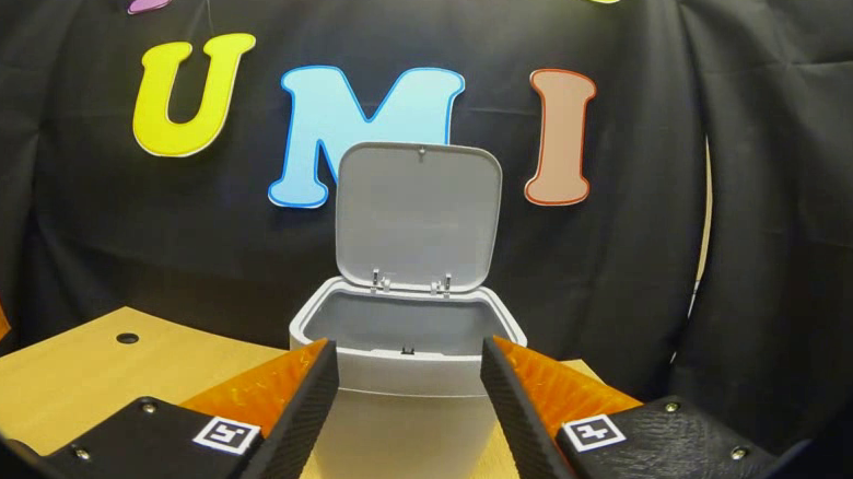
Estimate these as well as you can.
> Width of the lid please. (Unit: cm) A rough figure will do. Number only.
19
